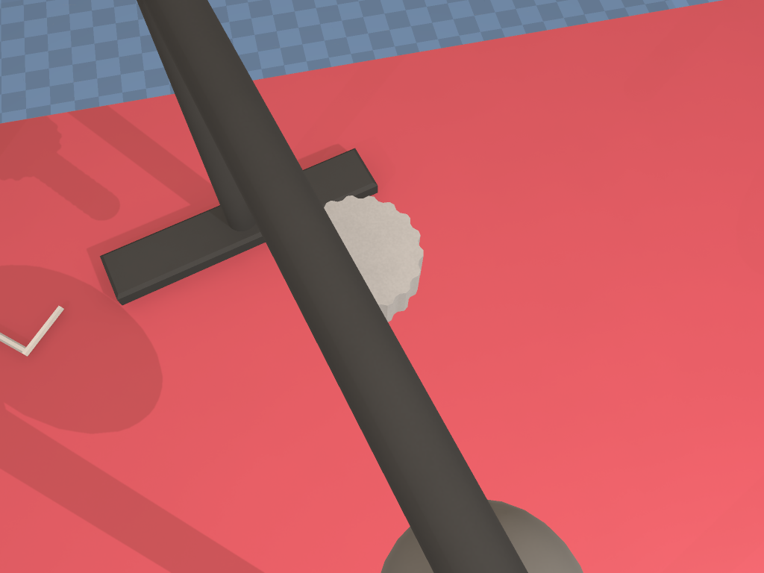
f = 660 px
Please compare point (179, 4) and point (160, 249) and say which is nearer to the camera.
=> point (179, 4)
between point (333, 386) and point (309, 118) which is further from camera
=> point (309, 118)
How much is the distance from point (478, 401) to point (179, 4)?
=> 24.2 centimeters
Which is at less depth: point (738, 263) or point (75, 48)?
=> point (738, 263)
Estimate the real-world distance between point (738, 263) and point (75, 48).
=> 151.4 centimeters
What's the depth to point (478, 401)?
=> 35.1 centimeters
